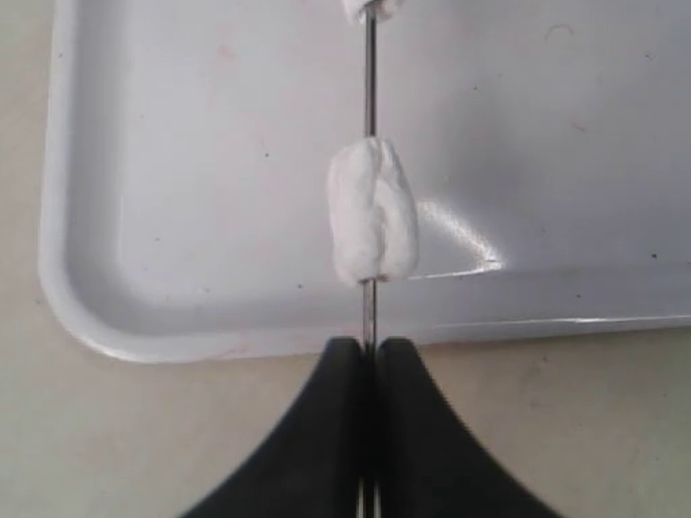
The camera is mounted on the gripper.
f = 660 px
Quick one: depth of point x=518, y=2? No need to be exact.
21 cm
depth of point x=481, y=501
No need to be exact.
7 cm
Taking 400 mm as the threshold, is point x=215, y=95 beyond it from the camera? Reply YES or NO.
NO
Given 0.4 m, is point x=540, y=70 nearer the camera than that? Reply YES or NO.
YES
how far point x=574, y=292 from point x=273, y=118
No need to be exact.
10 cm
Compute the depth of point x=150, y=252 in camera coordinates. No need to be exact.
18 cm
